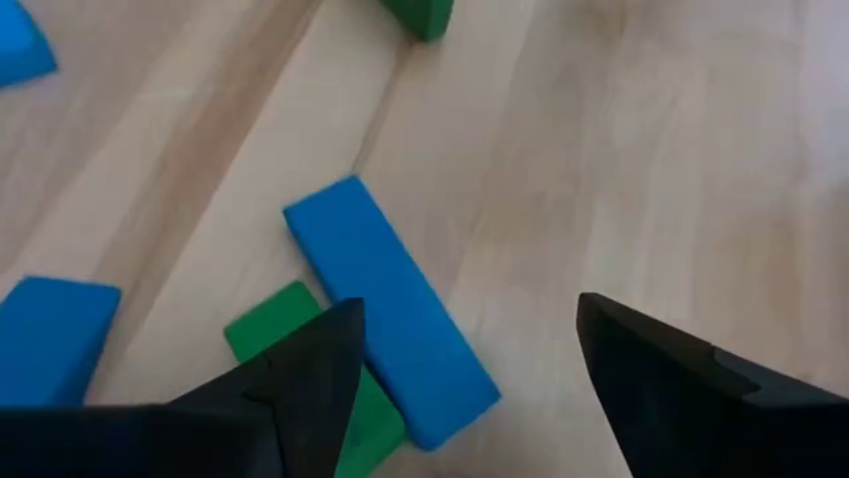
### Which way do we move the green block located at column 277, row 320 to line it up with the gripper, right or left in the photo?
Right

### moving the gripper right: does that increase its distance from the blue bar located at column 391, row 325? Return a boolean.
True

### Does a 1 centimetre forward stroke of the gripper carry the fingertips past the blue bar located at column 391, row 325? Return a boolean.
False

